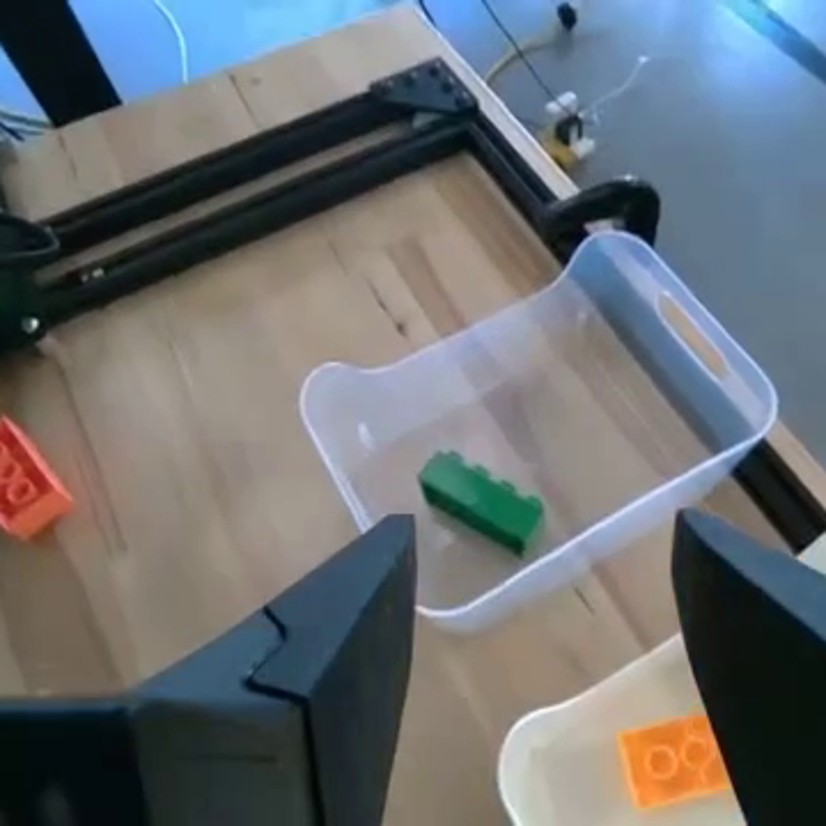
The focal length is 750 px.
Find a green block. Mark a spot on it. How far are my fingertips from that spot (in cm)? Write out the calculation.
Where the fingertips would meet: at (555, 541), depth: about 10.9 cm
Green block: at (476, 496), depth: about 37.3 cm
Ahead = object depth - fingertip depth = 37.3 - 10.9 = 26.4 cm
Right of the fingertips: about -1.4 cm
Down from the fingertips: about 2.3 cm
Total distance = sqrt(ahead^2 + right^2 + down^2) = sqrt(26.4^2 + (-1.4)^2 + 2.3^2) = 26.5 cm
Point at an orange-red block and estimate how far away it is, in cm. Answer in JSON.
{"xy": [5, 469], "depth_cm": 40.7}
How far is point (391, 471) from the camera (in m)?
0.419
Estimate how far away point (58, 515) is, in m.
0.413
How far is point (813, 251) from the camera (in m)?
1.554
